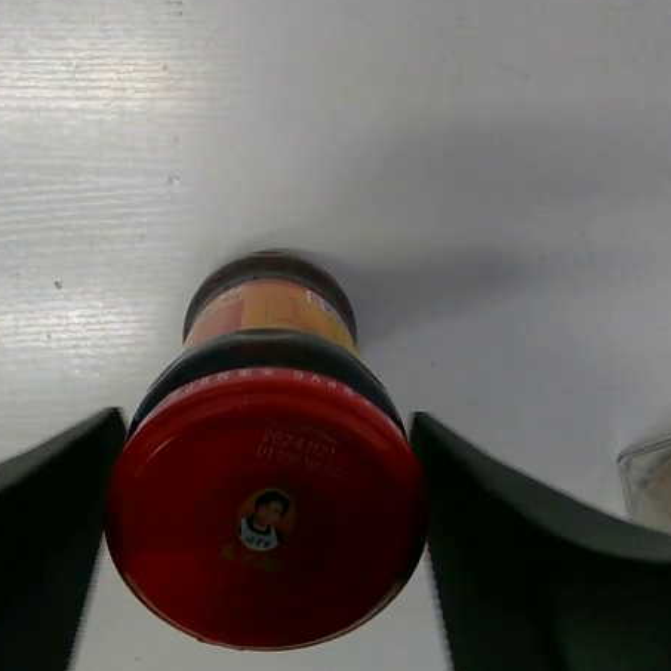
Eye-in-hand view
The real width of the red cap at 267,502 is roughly six centimetres.
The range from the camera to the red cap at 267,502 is eleven centimetres.
